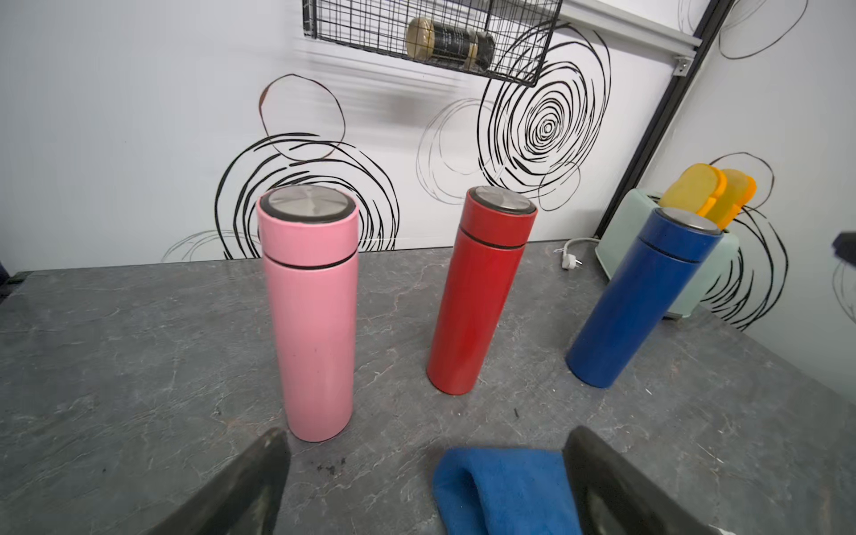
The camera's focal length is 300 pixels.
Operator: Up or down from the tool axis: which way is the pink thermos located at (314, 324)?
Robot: down
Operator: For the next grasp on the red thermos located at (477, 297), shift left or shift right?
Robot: right
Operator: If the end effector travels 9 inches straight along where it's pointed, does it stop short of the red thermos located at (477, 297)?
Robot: nope
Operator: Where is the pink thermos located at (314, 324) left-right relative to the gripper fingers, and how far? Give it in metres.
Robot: left: 0.079 metres
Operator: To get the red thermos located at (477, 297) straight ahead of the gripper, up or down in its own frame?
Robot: down
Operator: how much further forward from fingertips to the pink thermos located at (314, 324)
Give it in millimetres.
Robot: approx. 112 millimetres
